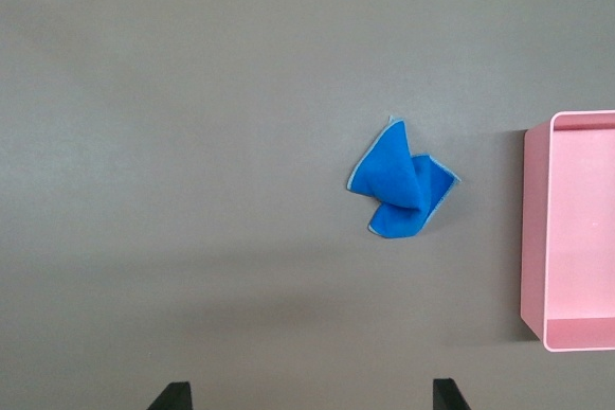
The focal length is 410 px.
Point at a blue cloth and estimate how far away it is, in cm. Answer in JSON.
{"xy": [410, 186], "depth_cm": 55.6}
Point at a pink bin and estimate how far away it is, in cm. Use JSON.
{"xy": [600, 168], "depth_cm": 62.4}
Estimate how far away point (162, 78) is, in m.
0.619
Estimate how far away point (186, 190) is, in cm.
64.1
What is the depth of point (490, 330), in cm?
66.3
